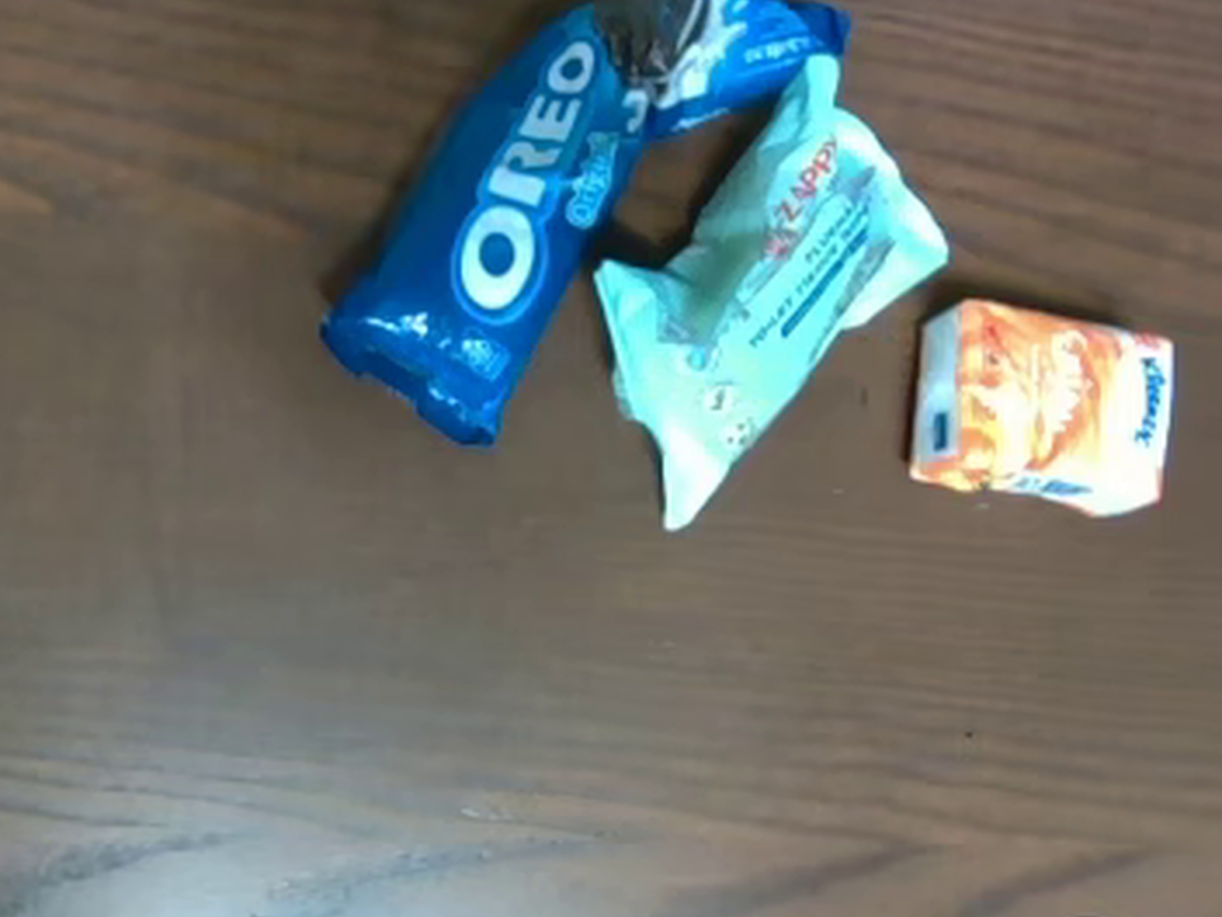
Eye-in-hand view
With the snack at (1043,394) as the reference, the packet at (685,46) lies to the left in the picture.
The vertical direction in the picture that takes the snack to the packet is up.
